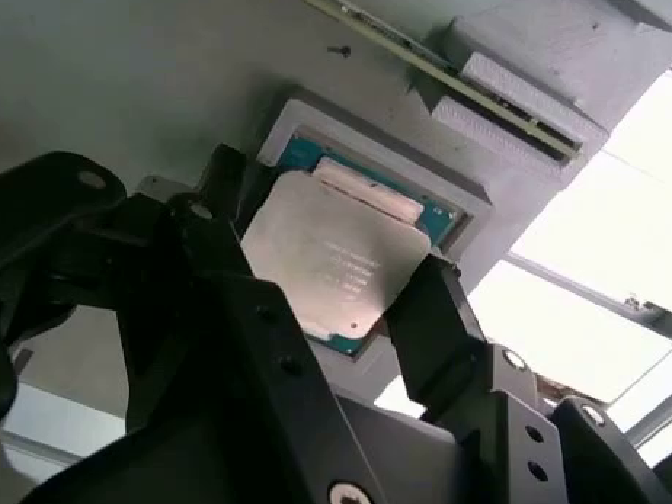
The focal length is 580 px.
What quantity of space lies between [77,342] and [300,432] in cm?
13.7

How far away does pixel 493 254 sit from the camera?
16.5 cm

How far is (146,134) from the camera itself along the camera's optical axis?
145mm

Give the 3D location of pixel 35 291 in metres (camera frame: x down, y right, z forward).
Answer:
(0.007, -0.050, 0.092)

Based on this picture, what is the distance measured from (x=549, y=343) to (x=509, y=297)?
0.077ft

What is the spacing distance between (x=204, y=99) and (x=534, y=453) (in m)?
0.106

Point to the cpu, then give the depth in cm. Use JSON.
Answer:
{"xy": [336, 272], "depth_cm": 15.0}

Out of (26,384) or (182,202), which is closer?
(182,202)

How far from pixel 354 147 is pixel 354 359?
6.5 cm

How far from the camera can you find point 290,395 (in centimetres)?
7.5

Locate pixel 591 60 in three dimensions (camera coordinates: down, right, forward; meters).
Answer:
(-0.045, 0.059, 0.138)

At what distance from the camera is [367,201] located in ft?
0.466

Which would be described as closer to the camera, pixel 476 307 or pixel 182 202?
pixel 182 202

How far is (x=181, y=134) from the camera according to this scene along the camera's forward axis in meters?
0.145

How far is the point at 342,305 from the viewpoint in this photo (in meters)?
0.156

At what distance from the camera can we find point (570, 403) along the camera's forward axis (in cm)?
11.7

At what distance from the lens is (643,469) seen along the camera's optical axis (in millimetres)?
106

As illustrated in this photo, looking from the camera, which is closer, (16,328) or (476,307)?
(16,328)

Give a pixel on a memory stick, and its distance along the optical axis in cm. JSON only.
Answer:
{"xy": [380, 37], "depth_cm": 11.6}
